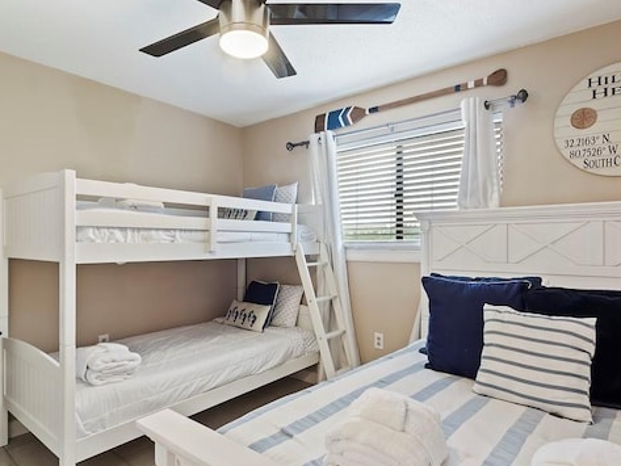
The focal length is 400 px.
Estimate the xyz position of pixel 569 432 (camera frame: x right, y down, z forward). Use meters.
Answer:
(0.80, 0.62, 1.26)

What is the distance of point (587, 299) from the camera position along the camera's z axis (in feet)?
5.18

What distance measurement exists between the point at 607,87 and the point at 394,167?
132cm

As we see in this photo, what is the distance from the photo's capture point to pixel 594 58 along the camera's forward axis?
2.20 meters

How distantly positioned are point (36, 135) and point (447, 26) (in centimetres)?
259

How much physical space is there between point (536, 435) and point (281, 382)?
2.40 m

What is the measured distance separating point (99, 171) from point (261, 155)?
58.2 inches

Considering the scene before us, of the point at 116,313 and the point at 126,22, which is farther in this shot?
the point at 116,313

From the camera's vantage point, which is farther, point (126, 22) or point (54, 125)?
point (54, 125)

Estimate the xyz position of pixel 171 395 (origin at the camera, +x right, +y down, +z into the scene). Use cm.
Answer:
(-76, 88, 214)

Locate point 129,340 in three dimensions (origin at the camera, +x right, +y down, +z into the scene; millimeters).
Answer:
(-1295, 768, 2795)

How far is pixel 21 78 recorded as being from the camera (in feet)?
8.00

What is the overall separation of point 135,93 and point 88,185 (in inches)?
61.5

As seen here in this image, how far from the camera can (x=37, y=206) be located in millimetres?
1955

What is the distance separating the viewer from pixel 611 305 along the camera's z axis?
5.03ft

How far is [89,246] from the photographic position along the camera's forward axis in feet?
6.04

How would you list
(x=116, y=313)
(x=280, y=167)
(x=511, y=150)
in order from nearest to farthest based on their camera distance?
(x=511, y=150), (x=116, y=313), (x=280, y=167)

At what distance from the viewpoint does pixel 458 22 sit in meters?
2.16

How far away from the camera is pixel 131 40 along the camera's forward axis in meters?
2.26

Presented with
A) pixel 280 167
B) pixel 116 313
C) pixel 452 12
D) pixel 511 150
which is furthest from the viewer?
pixel 280 167

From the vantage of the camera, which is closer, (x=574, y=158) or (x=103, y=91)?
(x=574, y=158)

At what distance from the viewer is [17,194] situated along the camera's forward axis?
2.13 metres

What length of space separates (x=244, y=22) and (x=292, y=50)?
3.27ft
